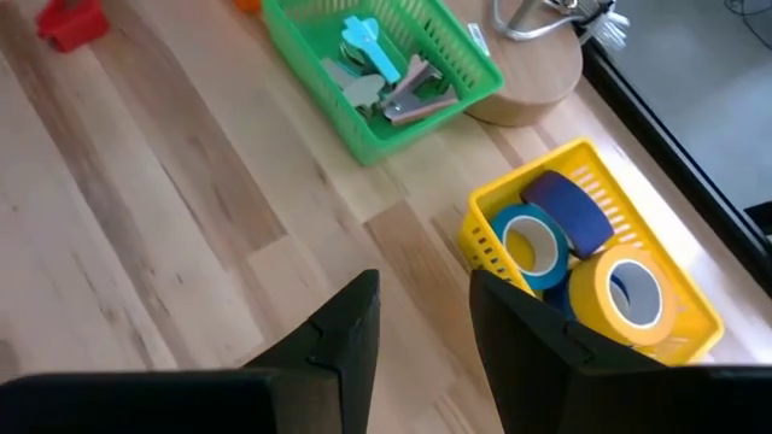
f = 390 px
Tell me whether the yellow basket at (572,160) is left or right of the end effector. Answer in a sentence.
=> Compared with the jaws, the yellow basket at (572,160) is off to the right.
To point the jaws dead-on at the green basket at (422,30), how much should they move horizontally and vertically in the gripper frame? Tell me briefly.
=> Move 1 cm to the right and 8 cm up.
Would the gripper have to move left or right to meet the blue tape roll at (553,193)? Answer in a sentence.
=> The blue tape roll at (553,193) is positioned to the gripper's right.
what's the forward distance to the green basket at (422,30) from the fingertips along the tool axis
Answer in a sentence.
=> Only counting the approach direction, the green basket at (422,30) is forward of the fingertip plane by 23 cm.
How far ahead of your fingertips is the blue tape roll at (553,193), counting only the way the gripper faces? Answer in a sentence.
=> Along the gripper's pointing direction, the blue tape roll at (553,193) lies ahead of the fingertips by 14 cm.
